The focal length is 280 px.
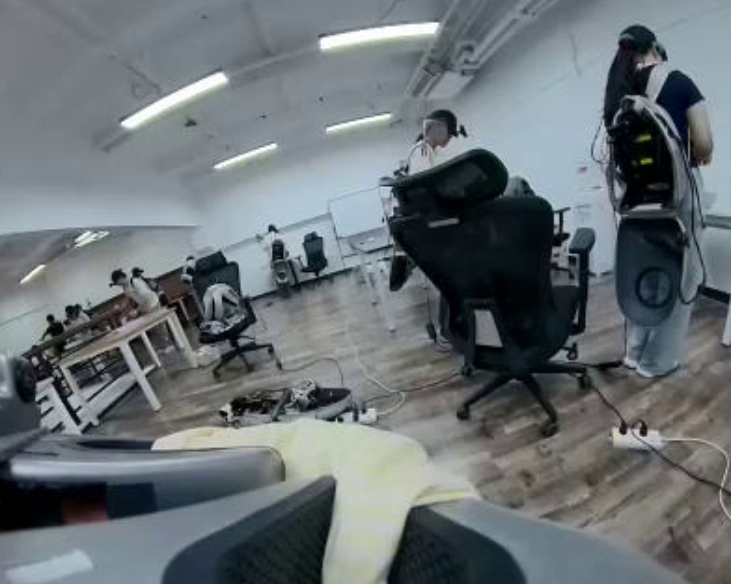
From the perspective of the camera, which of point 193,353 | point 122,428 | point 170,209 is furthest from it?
point 170,209

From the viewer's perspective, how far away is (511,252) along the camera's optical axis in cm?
74.6

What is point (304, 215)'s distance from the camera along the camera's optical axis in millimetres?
5605

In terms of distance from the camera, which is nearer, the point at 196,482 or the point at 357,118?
the point at 196,482

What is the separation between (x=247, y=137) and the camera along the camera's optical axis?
15.532 ft

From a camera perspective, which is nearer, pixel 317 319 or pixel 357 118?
pixel 317 319

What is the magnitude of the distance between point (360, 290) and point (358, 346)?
2.107 meters

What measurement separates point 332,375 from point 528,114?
3.810 m

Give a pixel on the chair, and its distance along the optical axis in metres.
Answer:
[506, 265], 0.795 metres

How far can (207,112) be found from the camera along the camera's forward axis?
142.09 inches

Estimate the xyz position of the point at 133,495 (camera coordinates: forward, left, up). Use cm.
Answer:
(6.0, 7.8, -6.4)

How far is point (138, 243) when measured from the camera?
4.893 meters

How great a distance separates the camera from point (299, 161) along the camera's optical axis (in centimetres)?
536.6

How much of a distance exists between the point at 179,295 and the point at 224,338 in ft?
13.946

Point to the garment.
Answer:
(364, 523)

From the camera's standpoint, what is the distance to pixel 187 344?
2.865m

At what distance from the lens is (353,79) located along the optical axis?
4059 mm

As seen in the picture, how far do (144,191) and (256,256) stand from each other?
2434mm

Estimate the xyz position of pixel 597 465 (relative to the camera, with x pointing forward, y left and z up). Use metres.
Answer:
(0.716, -0.844, -0.577)
